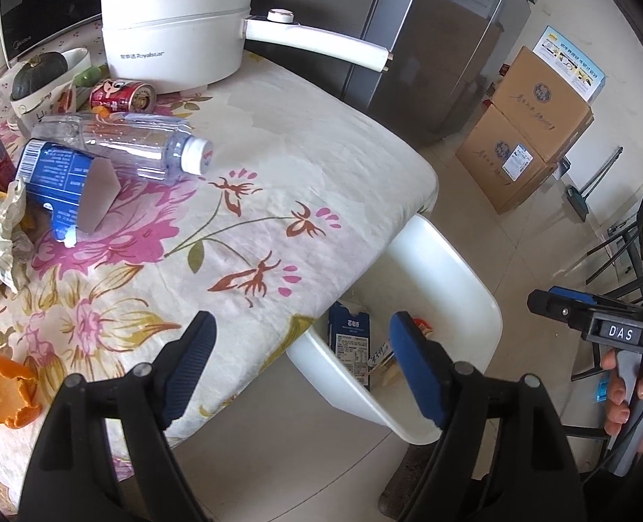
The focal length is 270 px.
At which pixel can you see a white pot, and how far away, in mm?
(176,40), 190 mm

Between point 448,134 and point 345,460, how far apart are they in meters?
1.176

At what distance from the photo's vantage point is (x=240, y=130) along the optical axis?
261 millimetres

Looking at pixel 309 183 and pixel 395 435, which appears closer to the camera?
pixel 309 183

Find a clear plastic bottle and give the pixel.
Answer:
(128,141)

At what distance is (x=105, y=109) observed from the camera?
0.630ft

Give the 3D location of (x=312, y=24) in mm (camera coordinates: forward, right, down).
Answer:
(398, -7, -501)

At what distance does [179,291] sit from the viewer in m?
0.167

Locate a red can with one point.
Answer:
[122, 98]

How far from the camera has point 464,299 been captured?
0.342m

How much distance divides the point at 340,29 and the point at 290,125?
1.013 ft

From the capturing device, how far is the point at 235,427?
1.245ft

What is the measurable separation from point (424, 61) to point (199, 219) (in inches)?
21.22

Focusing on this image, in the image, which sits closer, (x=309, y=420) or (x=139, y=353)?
(x=139, y=353)

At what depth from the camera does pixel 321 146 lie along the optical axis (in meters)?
0.277

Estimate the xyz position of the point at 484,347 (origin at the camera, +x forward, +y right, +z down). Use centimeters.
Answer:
(28.8, 21.6, 11.6)

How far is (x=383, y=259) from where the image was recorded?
0.422 meters

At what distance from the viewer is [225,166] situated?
0.756 feet

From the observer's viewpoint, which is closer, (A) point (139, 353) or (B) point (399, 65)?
(A) point (139, 353)

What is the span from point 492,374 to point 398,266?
0.484 metres
